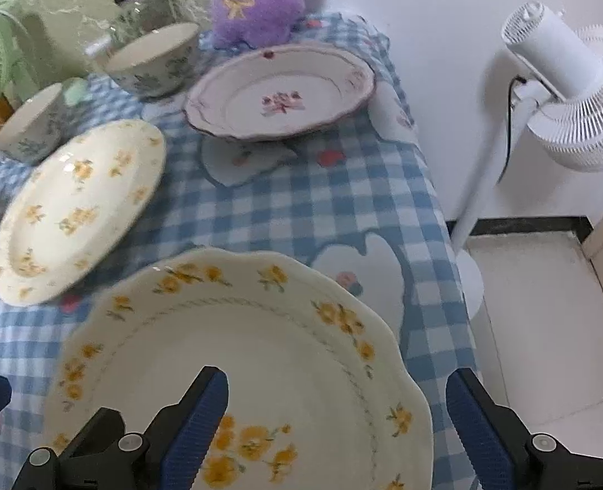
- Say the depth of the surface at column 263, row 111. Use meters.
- 0.312 m.
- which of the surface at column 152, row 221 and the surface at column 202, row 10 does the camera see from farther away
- The surface at column 202, row 10.
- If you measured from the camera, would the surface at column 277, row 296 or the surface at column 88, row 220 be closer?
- The surface at column 277, row 296.
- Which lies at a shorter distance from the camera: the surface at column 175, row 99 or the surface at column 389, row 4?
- The surface at column 175, row 99.
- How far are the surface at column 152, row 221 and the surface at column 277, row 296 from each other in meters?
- 0.140 m.
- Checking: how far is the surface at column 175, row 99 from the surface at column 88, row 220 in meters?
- 0.184 m.
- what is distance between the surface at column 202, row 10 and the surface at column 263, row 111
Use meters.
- 0.331 m.
